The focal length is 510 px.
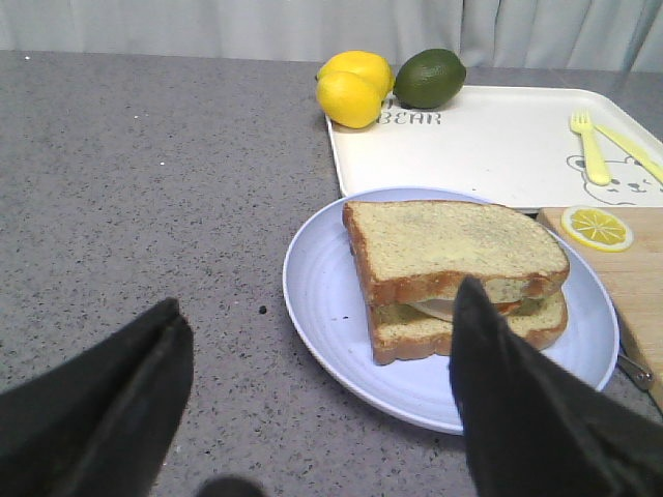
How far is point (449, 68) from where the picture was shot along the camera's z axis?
590 millimetres

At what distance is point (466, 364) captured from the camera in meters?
0.105

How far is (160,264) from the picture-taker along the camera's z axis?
0.386 meters

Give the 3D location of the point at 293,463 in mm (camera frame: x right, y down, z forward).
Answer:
(-21, 129, 277)

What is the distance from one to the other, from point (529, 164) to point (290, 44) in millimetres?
373

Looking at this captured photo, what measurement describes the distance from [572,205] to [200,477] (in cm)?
37.5

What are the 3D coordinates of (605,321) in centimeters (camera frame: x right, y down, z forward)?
(18.1, 6.4, 33.9)

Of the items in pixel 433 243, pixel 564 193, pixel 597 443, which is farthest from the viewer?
pixel 564 193

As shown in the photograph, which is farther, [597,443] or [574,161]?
[574,161]

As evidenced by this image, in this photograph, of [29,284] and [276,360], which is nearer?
[276,360]

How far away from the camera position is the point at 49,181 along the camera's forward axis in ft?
1.503

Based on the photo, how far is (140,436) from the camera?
8.6cm

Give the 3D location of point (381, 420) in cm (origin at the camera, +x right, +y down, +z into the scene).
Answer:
(2.9, 11.5, 30.0)

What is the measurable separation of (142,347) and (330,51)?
70.0 centimetres

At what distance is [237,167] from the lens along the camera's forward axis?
501 mm

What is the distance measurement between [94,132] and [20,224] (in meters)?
0.156

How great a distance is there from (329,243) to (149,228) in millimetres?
150

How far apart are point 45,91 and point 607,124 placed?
673mm

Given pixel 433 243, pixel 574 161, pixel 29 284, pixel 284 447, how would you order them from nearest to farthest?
pixel 284 447, pixel 433 243, pixel 29 284, pixel 574 161

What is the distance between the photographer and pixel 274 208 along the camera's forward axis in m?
0.453

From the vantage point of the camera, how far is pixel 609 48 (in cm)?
78.1

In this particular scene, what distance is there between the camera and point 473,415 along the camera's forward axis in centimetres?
10.0

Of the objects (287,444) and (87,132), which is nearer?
(287,444)
